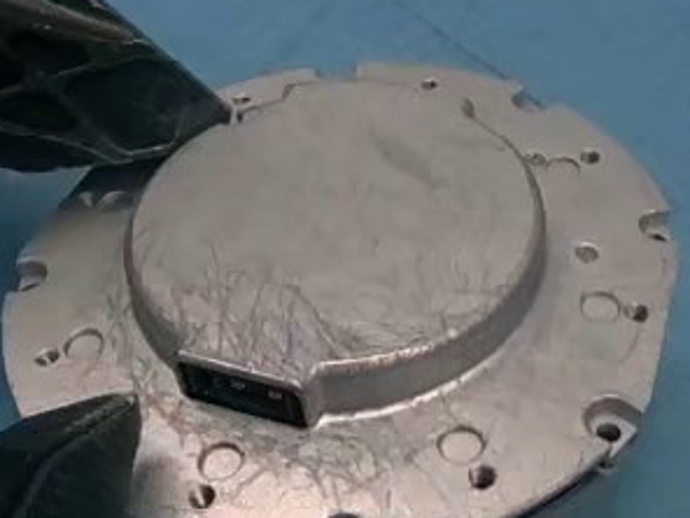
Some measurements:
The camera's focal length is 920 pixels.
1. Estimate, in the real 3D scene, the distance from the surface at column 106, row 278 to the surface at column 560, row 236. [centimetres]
6.4 cm
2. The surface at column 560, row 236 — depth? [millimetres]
130 mm
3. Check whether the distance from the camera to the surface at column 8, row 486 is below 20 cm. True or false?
True
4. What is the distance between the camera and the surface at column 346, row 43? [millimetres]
233 mm
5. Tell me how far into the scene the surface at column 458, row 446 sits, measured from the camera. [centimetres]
10.8 cm
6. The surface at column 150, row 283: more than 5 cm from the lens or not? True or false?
True
